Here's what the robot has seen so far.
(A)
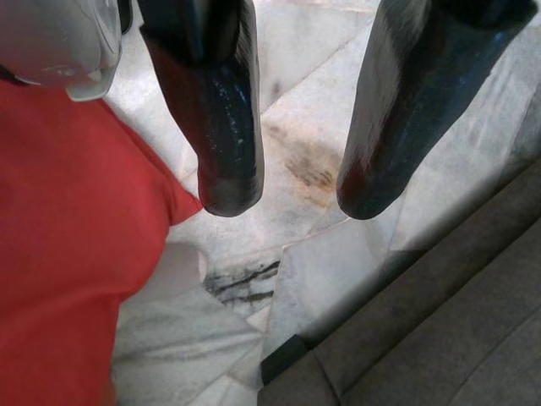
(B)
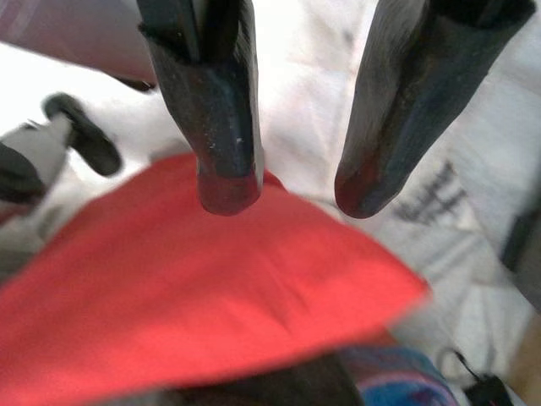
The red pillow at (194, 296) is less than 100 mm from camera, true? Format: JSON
{"value": false}
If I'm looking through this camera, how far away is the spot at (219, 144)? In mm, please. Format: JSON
{"value_mm": 64}
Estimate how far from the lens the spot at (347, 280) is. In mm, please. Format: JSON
{"value_mm": 229}
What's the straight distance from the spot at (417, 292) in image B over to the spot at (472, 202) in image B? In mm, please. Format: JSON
{"value_mm": 668}
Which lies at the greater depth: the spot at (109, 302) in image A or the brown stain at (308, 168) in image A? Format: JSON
{"value": "brown stain at (308, 168) in image A"}
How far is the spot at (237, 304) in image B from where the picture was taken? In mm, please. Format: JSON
{"value_mm": 209}
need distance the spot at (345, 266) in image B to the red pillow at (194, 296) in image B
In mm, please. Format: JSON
{"value_mm": 103}
